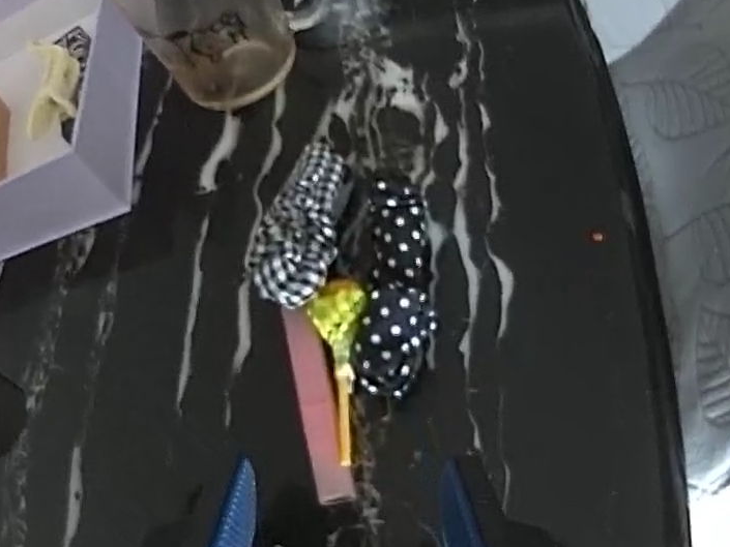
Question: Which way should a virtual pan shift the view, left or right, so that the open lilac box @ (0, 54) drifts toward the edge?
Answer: Right.

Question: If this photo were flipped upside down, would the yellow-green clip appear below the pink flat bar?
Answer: Yes.

